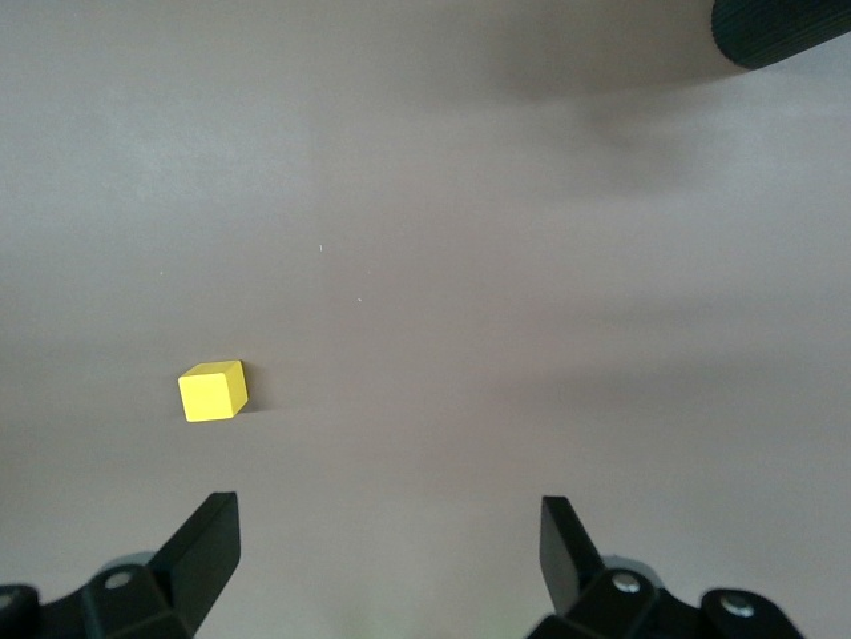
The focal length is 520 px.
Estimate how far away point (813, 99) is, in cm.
50.9
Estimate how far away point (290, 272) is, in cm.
54.6
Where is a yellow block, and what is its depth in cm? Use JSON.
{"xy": [214, 393], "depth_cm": 51.7}
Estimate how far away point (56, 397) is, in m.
0.574
